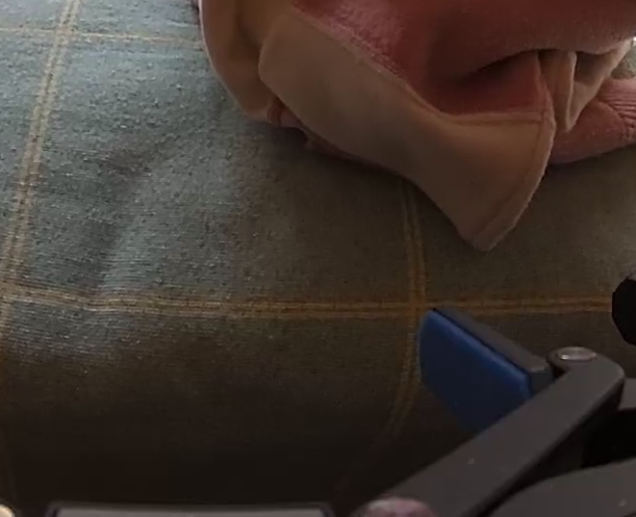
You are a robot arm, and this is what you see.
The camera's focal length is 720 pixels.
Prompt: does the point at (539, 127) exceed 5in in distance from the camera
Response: Yes.

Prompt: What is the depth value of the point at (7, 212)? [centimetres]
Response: 27

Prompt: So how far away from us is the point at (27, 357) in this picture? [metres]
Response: 0.25

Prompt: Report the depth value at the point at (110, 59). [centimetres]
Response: 32

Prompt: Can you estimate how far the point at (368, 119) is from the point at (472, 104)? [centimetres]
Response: 4

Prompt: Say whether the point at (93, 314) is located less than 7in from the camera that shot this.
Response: No.

